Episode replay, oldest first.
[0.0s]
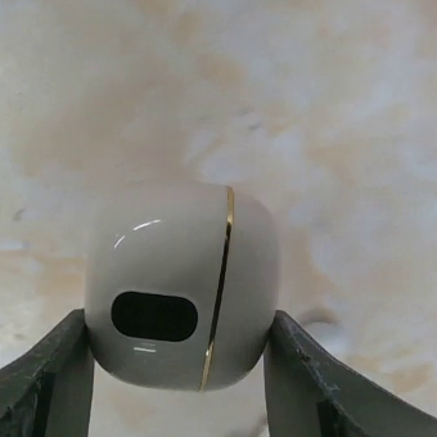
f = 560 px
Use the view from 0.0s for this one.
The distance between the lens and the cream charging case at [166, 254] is 11.4 centimeters.
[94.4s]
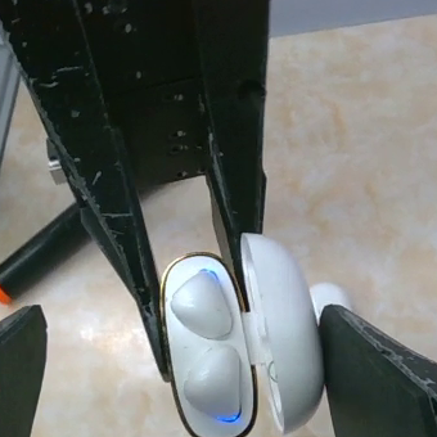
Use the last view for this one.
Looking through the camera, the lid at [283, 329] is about 13.5 centimeters away.
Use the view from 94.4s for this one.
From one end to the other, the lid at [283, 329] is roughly 4.7 centimeters.
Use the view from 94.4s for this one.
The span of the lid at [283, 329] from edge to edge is 1.5 centimeters.
